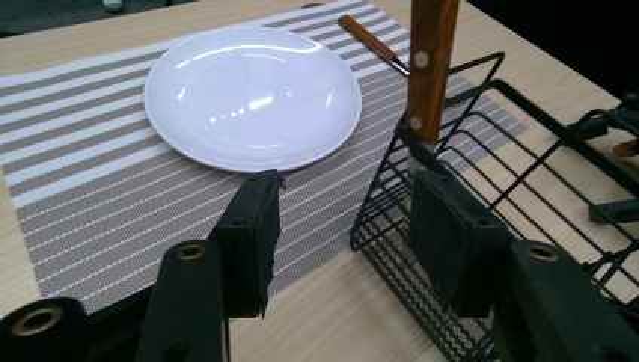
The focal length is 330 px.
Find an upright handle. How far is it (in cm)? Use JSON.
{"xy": [433, 68], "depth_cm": 11.9}
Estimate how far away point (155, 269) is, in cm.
22.2
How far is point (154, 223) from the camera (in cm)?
24.0
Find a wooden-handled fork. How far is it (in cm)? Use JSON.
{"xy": [373, 39], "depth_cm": 39.9}
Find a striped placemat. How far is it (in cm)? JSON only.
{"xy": [77, 151], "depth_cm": 26.6}
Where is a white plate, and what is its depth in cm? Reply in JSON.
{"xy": [250, 94], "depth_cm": 32.3}
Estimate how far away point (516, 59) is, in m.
0.438
